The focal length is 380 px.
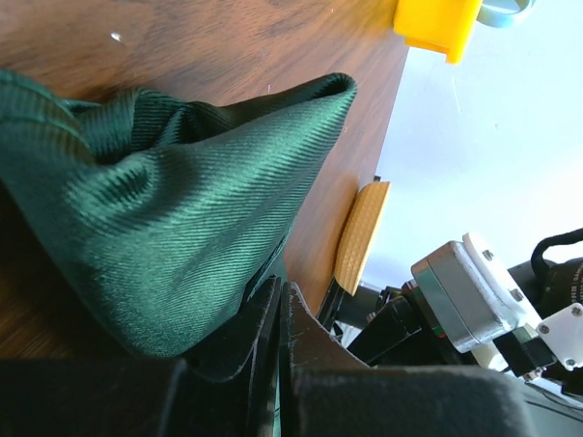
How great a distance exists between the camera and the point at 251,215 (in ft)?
0.275

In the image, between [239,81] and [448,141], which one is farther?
[448,141]

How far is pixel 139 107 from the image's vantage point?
6.7 cm

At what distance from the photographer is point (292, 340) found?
0.282 ft

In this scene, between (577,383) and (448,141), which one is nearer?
(577,383)

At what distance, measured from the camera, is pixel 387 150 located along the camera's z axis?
72.1cm

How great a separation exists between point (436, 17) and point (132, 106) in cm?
30.8

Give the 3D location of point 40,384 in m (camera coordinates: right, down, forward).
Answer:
(-0.022, 0.014, 0.032)

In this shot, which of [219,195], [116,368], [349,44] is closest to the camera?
[116,368]

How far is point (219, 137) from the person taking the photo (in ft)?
0.232

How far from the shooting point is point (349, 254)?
0.445 m

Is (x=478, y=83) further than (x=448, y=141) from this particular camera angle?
No

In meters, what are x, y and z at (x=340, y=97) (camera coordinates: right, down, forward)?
(0.012, -0.029, 0.091)

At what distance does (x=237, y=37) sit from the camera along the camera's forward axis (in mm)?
95

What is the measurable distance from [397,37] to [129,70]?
37.4 cm

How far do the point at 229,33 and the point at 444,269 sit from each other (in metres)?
0.121

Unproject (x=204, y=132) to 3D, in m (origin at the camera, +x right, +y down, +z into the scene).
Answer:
(-0.019, -0.018, 0.081)

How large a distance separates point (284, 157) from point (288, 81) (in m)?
0.067

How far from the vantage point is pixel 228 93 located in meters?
0.100

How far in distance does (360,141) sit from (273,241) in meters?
0.276

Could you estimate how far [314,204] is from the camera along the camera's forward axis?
0.816 ft

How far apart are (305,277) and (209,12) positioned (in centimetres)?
25.4

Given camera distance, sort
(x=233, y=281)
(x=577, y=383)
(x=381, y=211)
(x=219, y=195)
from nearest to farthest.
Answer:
(x=219, y=195) → (x=233, y=281) → (x=577, y=383) → (x=381, y=211)
